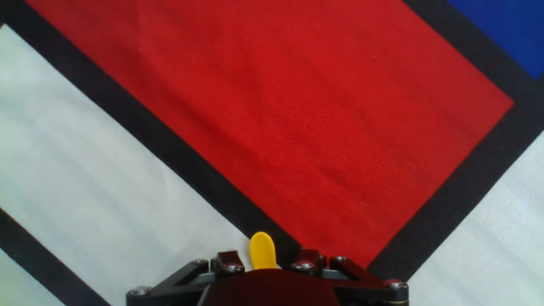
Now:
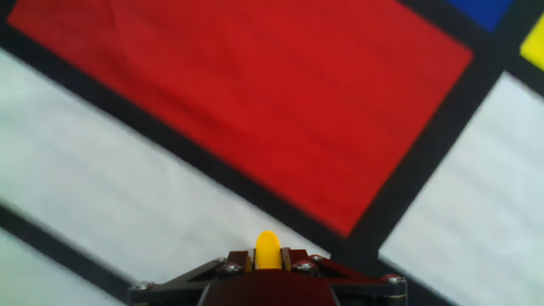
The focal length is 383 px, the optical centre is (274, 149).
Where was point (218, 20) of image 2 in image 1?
[241, 31]
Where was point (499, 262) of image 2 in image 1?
out of view
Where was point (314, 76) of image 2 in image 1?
[334, 104]
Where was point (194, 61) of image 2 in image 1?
[209, 70]
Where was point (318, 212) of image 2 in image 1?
[318, 250]
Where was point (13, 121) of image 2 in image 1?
[12, 106]
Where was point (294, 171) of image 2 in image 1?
[299, 202]
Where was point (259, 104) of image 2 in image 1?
[271, 124]
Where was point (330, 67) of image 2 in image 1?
[353, 96]
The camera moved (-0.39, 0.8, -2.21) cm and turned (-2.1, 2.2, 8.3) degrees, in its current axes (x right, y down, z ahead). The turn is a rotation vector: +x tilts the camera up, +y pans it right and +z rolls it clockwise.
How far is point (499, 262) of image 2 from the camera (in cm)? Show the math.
In image 1: out of view, so can't triangulate
Depth ≈ 29.0 cm
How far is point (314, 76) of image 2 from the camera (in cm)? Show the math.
In image 1: (334, 104)
Lens distortion: small
Without the rotation = (334, 104) rotated by (2.1, -2.2, -8.3) degrees = (311, 83)
Shift in y = 83 − 76 = 7 px, too small to triangulate
Depth ≈ 27.9 cm
